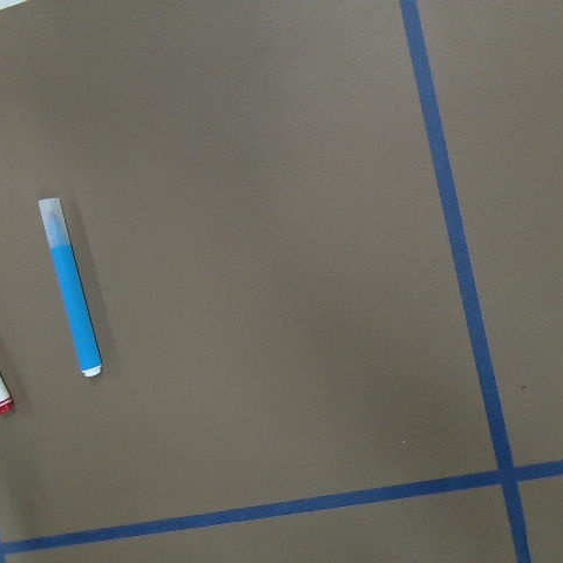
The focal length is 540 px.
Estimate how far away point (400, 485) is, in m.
0.37
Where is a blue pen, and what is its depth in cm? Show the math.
Pixel: (66, 266)
Edges: (47, 198), (93, 375)
Apparent size = sqrt((93 - 47)^2 + (375 - 198)^2) = 183 px
True size ≈ 13.3 cm
Depth = focal length * true size / apparent size = 540 * 13.3 / 183 = 39.2 cm
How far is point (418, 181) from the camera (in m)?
0.35
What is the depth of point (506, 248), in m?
0.35
